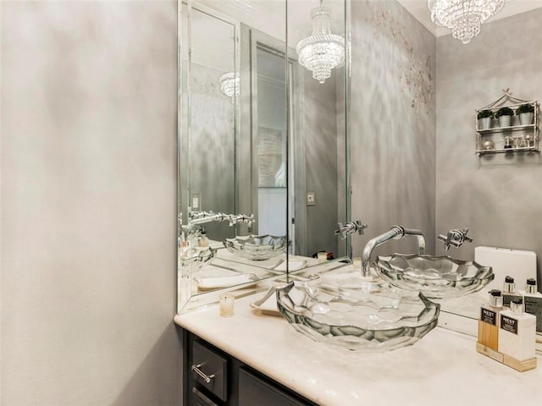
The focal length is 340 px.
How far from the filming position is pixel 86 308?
1.03m

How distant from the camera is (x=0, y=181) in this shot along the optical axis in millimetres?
867

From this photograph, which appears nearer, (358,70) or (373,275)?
(373,275)

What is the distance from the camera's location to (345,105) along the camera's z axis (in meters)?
1.83

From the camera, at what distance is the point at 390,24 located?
1438mm

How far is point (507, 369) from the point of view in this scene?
33.3 inches

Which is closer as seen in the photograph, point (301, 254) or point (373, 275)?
point (373, 275)

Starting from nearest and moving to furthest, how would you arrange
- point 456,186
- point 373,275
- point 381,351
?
point 381,351 < point 456,186 < point 373,275

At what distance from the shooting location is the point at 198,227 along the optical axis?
1352 millimetres

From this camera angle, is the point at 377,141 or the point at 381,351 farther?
the point at 377,141

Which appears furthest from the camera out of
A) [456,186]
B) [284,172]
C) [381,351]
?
[284,172]

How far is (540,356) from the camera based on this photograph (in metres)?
0.92

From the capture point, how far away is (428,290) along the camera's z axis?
3.85ft

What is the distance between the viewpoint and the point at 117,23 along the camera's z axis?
107 centimetres

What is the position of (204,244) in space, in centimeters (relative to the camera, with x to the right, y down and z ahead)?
(-27, 17, 139)

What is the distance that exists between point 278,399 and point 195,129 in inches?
37.8

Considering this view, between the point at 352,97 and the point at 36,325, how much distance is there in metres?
1.63

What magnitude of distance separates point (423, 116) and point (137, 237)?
41.0 inches

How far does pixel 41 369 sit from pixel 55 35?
3.06 ft

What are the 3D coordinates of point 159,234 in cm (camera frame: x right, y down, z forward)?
(-39, 11, 120)

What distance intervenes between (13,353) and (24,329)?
0.21 feet

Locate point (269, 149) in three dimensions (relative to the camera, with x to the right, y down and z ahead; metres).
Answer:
(-0.01, -0.26, 1.66)

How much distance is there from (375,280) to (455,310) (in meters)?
0.29
